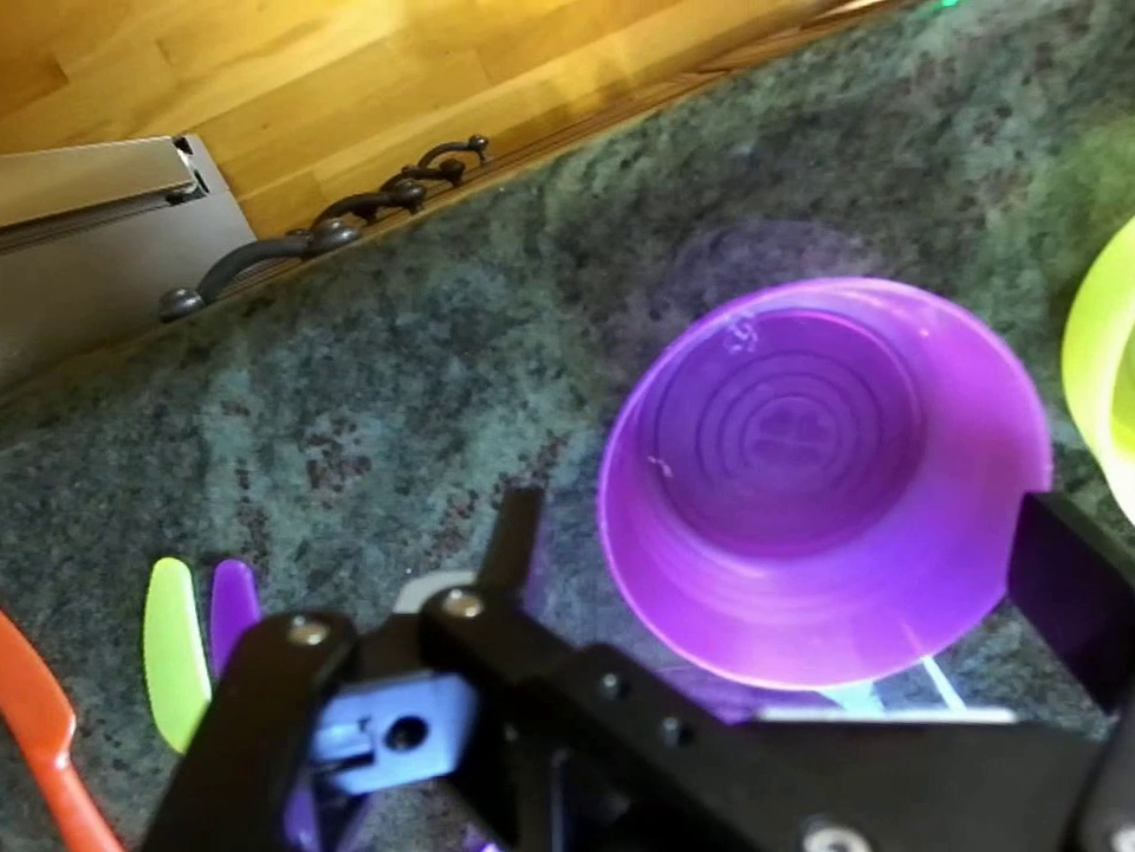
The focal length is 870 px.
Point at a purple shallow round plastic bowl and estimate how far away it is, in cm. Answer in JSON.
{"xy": [825, 459], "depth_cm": 27.3}
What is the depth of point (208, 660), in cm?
29.7
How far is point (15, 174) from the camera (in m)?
0.765
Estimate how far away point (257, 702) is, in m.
0.094
